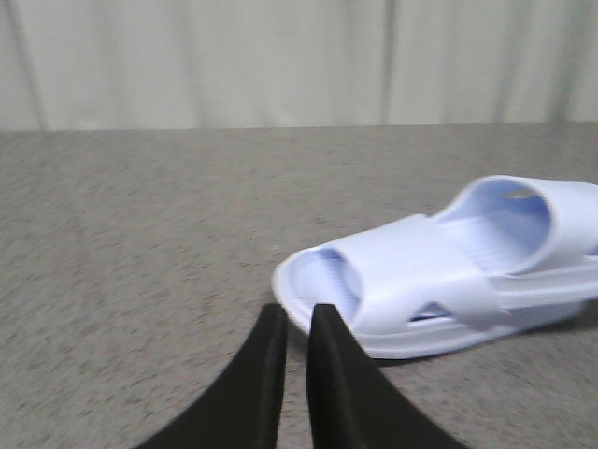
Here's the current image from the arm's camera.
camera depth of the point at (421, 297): 27.6 cm
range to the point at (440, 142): 60.8 cm
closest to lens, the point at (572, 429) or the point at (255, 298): the point at (572, 429)
